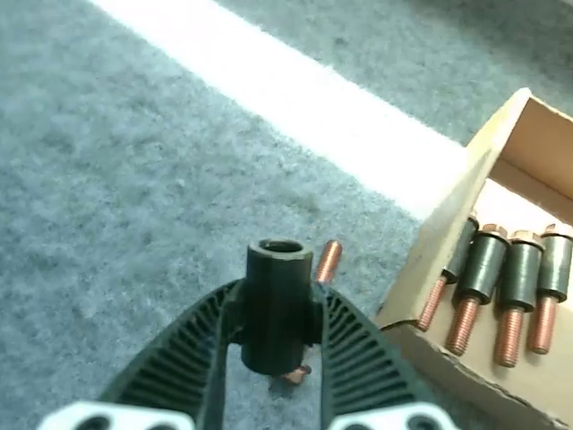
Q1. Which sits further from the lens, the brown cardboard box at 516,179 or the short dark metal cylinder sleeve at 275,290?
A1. The brown cardboard box is farther.

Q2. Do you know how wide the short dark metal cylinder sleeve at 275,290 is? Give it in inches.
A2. Approximately 0.7 inches.

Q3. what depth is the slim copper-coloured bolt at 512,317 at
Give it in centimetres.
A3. It's 21.2 centimetres away.

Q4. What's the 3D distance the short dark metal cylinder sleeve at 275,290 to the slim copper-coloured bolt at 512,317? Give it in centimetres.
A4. About 15.7 centimetres apart.

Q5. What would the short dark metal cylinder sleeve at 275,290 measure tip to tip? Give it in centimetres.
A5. close to 4.0 centimetres

